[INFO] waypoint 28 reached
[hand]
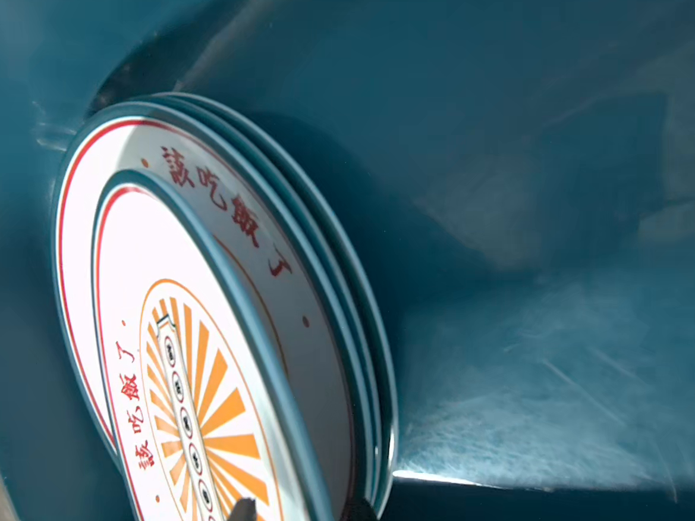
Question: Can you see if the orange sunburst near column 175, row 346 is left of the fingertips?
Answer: yes

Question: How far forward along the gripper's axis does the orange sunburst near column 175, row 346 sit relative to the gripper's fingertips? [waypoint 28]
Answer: about 62 millimeters

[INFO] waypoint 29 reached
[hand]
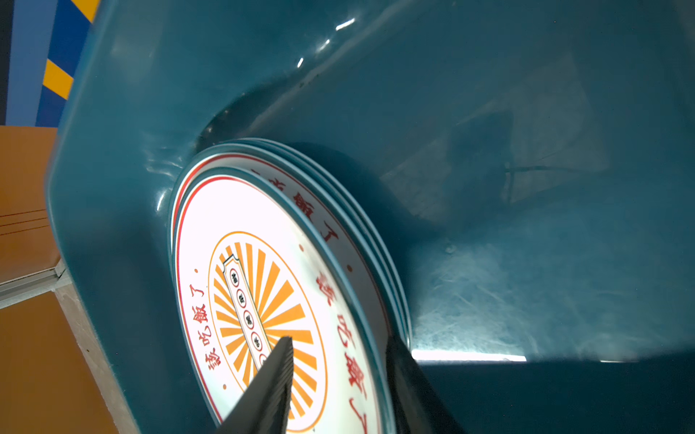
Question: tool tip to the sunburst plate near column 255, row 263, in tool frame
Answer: left: 44 millimeters / up: 3 millimeters / forward: 46 millimeters

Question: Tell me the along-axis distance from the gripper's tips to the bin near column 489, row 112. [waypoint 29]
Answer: about 35 millimeters

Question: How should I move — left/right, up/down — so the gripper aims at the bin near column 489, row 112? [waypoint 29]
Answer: right: 58 millimeters / up: 77 millimeters

